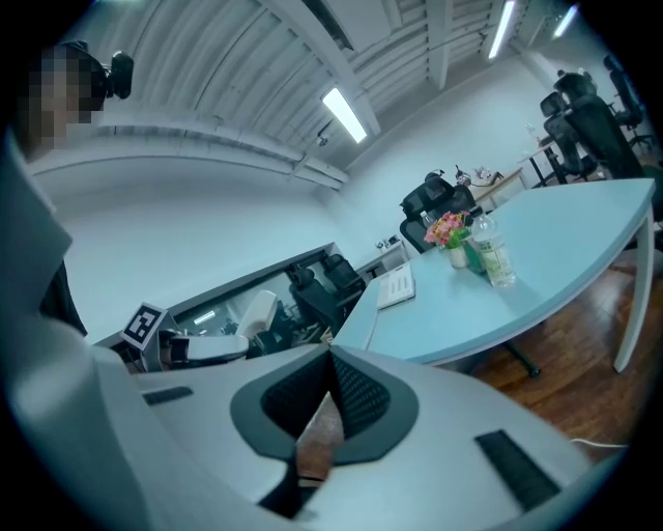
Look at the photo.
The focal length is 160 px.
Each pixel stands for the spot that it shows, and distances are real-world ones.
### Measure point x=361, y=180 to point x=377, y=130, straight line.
1.09 m

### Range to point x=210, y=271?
1.20 m

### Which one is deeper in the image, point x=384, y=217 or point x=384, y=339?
point x=384, y=217

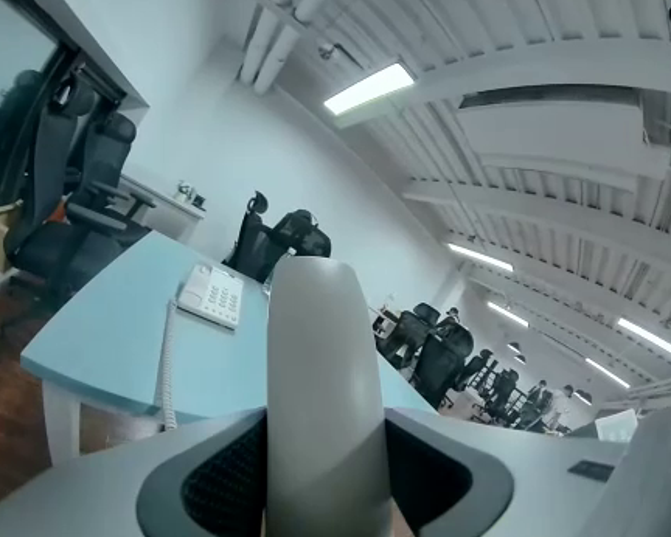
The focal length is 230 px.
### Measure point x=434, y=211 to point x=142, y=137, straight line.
4.88 m

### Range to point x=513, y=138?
1.69 m

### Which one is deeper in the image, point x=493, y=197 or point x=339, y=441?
point x=493, y=197

